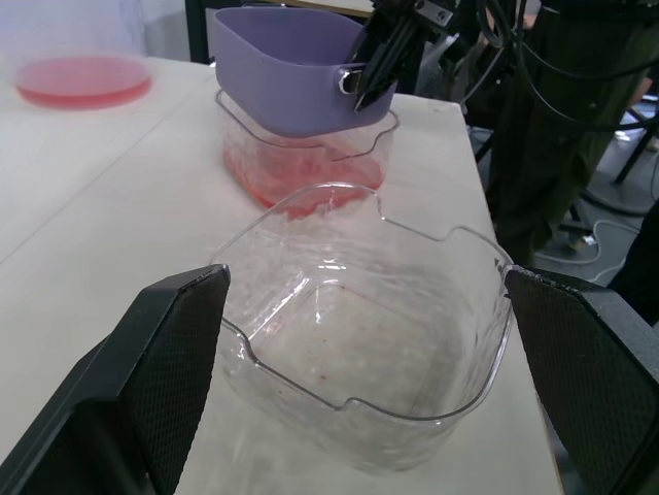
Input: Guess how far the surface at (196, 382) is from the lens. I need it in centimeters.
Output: About 7.7 cm.
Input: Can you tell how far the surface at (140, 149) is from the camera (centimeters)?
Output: Close to 43.6 cm.
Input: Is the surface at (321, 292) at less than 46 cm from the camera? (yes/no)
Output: yes
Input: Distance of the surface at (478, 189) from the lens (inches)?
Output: That's 18.0 in.
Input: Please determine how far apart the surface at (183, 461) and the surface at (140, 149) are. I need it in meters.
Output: 0.434 m
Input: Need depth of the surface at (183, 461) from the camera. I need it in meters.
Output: The surface at (183, 461) sits about 0.072 m away.
